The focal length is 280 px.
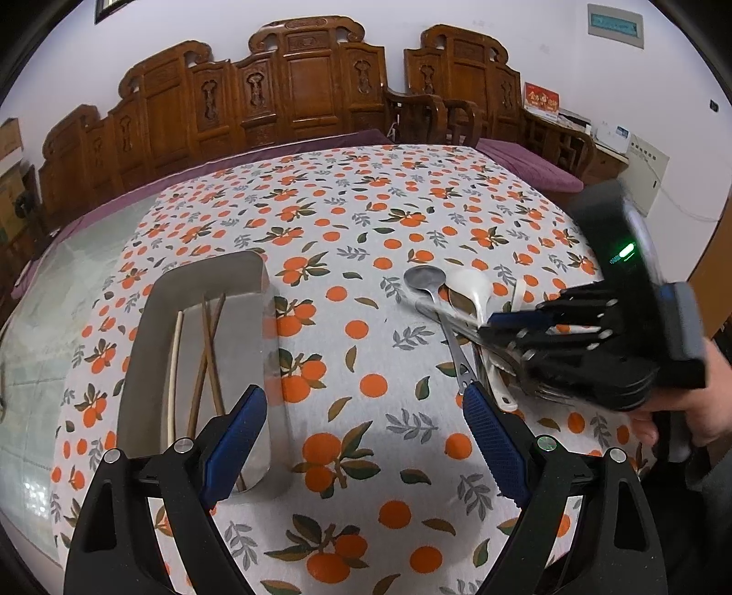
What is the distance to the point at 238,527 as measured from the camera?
0.449ft

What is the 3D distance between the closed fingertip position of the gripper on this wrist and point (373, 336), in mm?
117

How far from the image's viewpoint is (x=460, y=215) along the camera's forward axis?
391 millimetres

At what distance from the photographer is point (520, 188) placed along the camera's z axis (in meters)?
0.491

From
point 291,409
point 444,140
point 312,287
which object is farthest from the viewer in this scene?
point 444,140

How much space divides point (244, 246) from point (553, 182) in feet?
3.613

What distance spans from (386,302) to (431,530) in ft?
0.671

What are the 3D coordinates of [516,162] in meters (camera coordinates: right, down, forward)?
(0.586, -0.576, 0.865)

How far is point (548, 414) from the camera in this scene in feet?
0.623

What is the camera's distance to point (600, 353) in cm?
11.8

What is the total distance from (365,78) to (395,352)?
131.7 centimetres

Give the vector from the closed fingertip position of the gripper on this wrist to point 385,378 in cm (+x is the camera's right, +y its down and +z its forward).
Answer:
(1.6, 1.9, 8.9)

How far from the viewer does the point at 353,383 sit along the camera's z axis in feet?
0.713

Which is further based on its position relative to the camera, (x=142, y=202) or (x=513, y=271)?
(x=142, y=202)

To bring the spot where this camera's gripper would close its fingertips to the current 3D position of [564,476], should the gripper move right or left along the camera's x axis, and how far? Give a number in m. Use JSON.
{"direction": "right", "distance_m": 0.057}

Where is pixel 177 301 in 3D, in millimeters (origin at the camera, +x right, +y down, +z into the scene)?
(-198, -11, 249)

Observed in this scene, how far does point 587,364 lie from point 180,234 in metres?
0.525

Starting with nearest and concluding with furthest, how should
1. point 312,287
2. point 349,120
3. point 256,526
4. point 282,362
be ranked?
point 256,526, point 282,362, point 312,287, point 349,120

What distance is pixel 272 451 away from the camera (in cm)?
14.0

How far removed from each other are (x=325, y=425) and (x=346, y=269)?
0.565 feet

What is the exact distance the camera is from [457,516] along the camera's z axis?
146mm

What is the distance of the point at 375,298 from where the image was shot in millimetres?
278

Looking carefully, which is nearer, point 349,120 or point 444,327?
point 444,327

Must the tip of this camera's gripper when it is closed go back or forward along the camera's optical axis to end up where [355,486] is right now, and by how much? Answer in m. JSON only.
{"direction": "forward", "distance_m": 0.034}

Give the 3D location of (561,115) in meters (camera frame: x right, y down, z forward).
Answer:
(1.213, -1.212, 1.095)

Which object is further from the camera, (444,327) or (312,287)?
(312,287)

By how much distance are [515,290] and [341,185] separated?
336 millimetres
